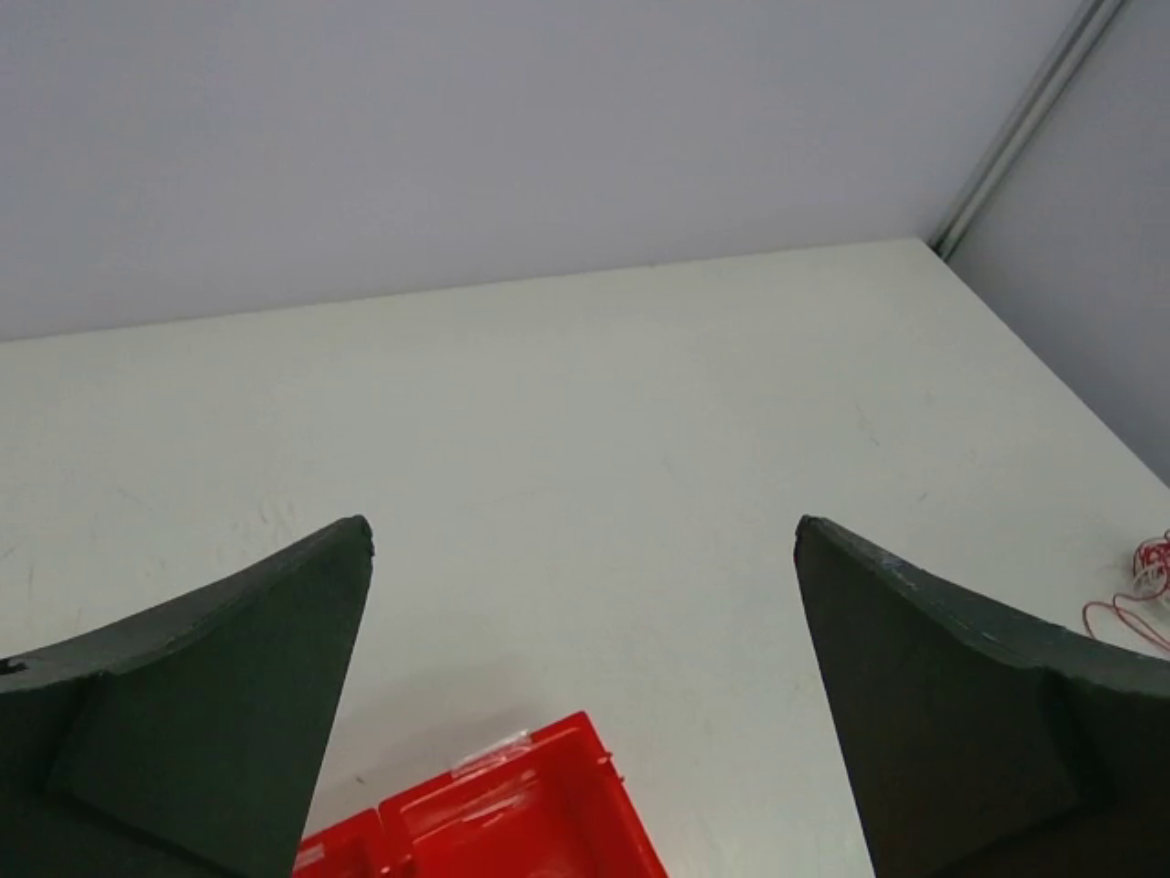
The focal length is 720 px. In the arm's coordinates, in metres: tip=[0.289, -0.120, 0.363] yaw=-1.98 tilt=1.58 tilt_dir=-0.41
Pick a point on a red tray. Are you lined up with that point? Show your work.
Red tray: pixel (538, 805)
Going straight down, the gripper lands at: (484, 862)
Offset right in the image ≈ 0.030 m
Offset up in the image ≈ 0.032 m
Image right, in the arm's axes = (cos(yaw), sin(yaw)) = (cos(-1.98), sin(-1.98)) = (-0.398, -0.917)
Image up, in the arm's axes = (-sin(yaw), cos(yaw)) = (0.917, -0.398)
Move = offset right · image right + offset up · image up = 0.030 · (-0.398, -0.917) + 0.032 · (0.917, -0.398) = (0.017, -0.040) m
New position = tip + move = (0.289, -0.120) + (0.017, -0.040) = (0.306, -0.160) m
Length of the move = √(0.017² + (-0.040)²) = 0.043 m
Lined up (within 0.02 m)? 0.043 ≥ 0.02, so no
